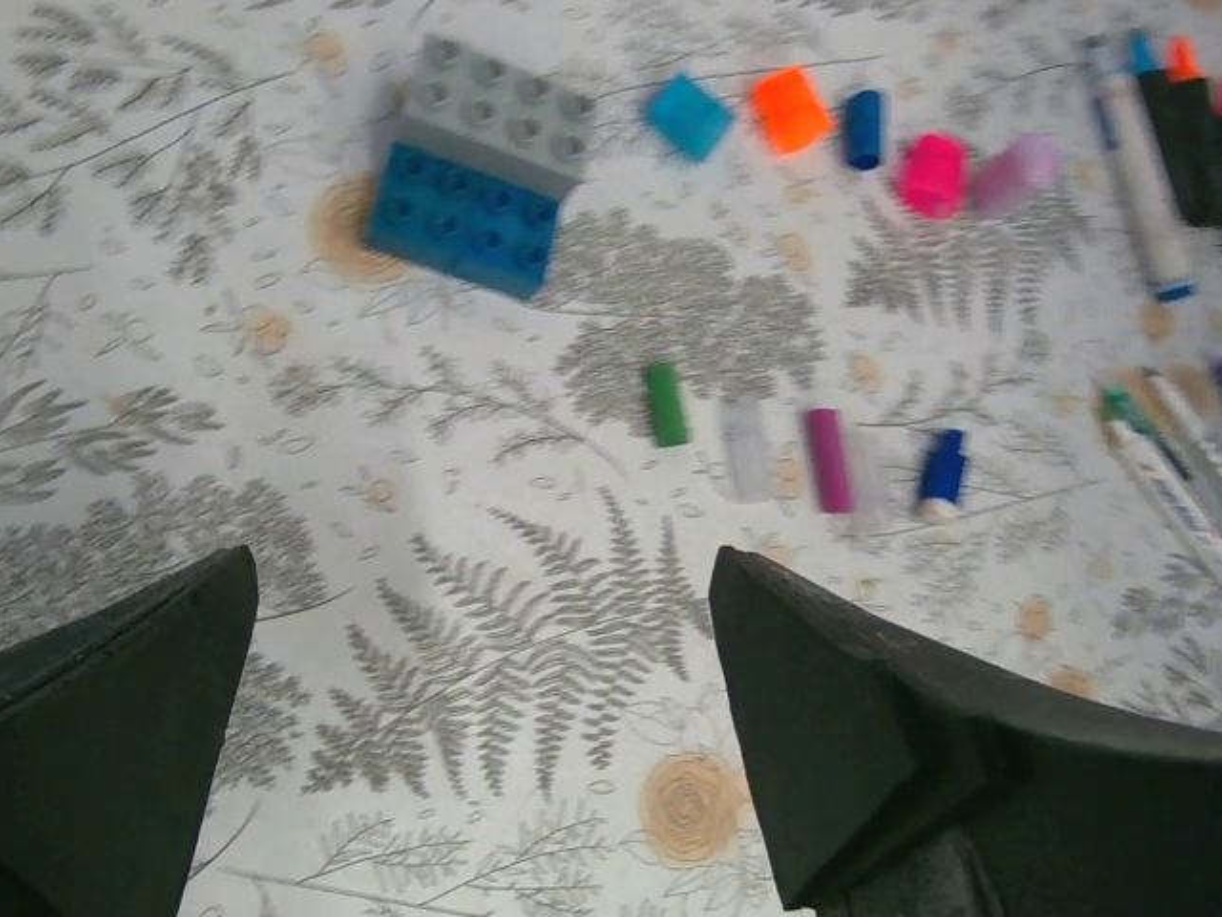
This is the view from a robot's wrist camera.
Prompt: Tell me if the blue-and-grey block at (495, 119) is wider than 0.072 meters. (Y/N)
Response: N

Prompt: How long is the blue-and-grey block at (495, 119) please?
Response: 0.063 meters

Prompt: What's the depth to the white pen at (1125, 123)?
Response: 0.399 meters

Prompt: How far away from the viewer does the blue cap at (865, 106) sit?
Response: 0.353 meters

